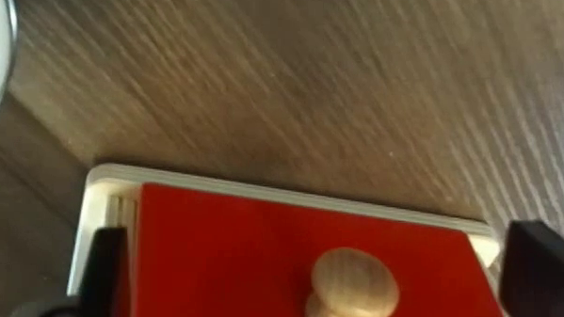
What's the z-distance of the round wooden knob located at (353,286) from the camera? Maybe 18.4 cm.
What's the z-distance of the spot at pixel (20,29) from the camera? Maybe 19.3 cm.
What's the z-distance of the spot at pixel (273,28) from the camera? Maybe 20.0 cm.
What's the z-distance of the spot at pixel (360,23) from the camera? Maybe 20.1 cm.
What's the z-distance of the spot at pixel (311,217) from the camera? Maybe 23.0 cm.
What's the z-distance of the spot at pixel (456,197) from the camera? Maybe 25.0 cm.
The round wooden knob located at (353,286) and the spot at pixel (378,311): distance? My estimate is 0.9 cm.
